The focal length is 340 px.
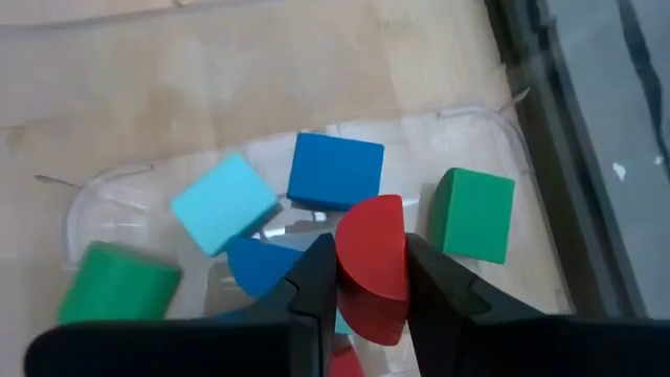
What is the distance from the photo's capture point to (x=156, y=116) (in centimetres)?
16.7

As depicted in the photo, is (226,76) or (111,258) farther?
(226,76)

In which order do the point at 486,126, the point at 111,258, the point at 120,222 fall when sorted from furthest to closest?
the point at 486,126, the point at 120,222, the point at 111,258

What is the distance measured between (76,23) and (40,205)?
93mm

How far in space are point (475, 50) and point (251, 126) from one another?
0.128m

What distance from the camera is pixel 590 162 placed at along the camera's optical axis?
161 mm

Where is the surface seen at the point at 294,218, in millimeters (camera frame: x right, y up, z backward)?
(-21, -13, -164)

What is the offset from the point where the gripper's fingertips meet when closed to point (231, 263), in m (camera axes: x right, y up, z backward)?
(-0.051, -0.009, -0.020)

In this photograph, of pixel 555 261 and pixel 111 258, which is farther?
pixel 555 261

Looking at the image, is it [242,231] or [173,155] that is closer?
[242,231]

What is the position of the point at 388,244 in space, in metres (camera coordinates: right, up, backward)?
(0.014, -0.015, -0.095)

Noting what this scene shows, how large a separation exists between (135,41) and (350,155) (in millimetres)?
128

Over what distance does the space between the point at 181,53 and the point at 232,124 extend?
0.046 meters

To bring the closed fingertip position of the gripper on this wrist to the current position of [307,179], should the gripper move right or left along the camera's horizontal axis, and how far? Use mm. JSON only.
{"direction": "left", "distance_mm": 23}

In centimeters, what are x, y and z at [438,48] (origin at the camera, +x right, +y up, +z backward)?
(5.5, 7.8, -18.5)

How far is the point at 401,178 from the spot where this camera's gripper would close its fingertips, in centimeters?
7.1

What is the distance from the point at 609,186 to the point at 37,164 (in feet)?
0.890

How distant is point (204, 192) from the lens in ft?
0.468

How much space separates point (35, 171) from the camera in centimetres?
15.9

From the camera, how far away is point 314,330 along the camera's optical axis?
55 millimetres

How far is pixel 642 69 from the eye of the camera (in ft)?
0.576

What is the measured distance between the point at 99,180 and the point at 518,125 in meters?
0.213

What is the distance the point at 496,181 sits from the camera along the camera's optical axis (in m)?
0.150

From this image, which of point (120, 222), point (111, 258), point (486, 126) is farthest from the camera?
point (486, 126)

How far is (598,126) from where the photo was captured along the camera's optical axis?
16.4cm

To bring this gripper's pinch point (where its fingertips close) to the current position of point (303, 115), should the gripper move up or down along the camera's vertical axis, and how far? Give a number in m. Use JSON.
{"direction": "up", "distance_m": 0.057}

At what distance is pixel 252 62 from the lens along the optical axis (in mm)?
176
